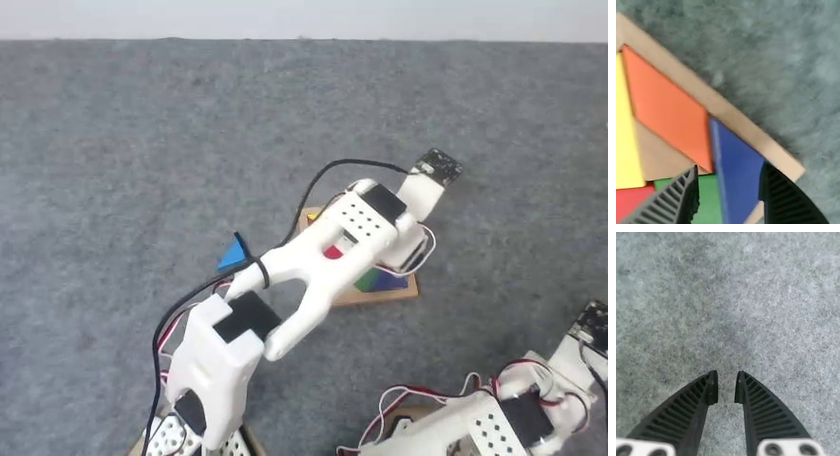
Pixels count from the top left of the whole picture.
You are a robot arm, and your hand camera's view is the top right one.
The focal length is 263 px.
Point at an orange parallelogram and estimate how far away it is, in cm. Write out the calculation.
Pixel: (665, 107)
Edges: (652, 130), (682, 90)
Size in pixels = sqrt((682 - 652)^2 + (130 - 90)^2) = 50 px
Real size: about 2.6 cm
Distance from the camera = focal length * real size / size in pixels = 263 * 2.6 / 50 = 13.7 cm
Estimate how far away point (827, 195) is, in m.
0.16
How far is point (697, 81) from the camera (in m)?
0.13
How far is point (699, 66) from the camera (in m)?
0.14
